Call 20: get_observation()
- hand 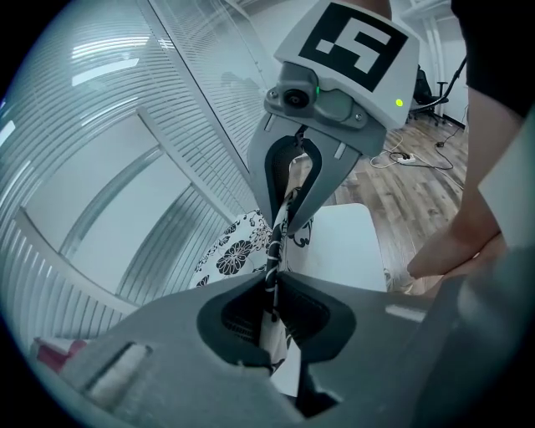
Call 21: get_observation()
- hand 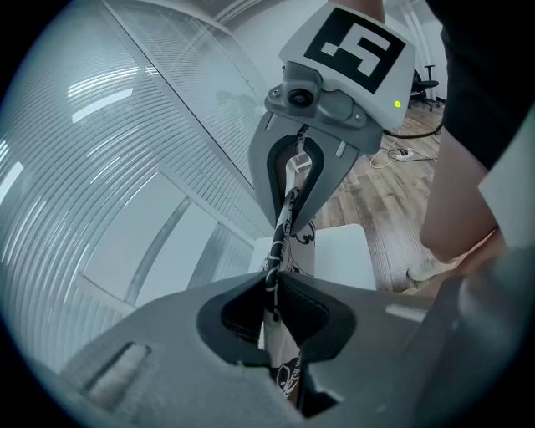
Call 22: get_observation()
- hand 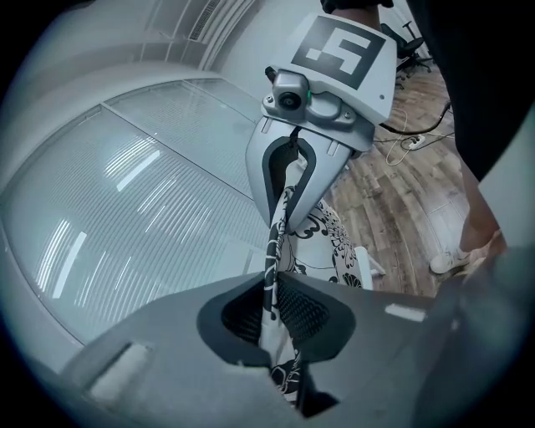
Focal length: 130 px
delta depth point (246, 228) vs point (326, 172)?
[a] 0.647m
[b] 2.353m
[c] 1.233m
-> [a]
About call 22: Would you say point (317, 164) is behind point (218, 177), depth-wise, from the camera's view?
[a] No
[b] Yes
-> [a]
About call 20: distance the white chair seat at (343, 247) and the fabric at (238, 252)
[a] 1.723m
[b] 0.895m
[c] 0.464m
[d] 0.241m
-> [d]
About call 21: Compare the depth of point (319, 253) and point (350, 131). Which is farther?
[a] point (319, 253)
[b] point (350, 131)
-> [a]
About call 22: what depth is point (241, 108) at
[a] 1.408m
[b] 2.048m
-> [a]
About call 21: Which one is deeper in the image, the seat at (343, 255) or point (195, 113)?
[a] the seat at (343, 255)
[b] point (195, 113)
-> [b]
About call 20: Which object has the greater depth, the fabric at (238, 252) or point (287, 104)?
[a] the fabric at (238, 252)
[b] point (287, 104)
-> [a]
